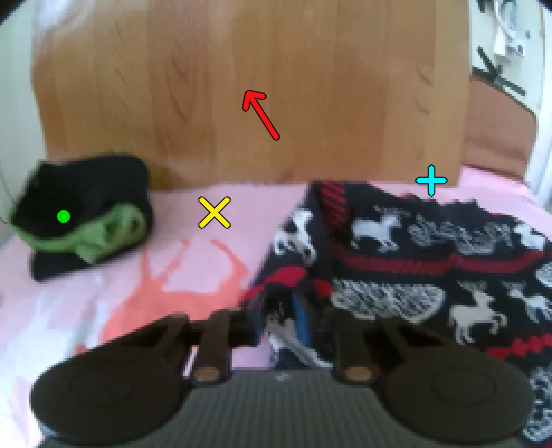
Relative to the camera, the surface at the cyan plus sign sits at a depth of 41.0 cm.
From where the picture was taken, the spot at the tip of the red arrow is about 31.7 cm away.
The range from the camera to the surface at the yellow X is 30.7 cm.
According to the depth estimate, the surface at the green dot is 20.4 cm from the camera.
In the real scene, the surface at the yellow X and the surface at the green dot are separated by 18.5 cm, point to point.
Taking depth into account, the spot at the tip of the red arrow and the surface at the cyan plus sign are 34.6 cm apart.
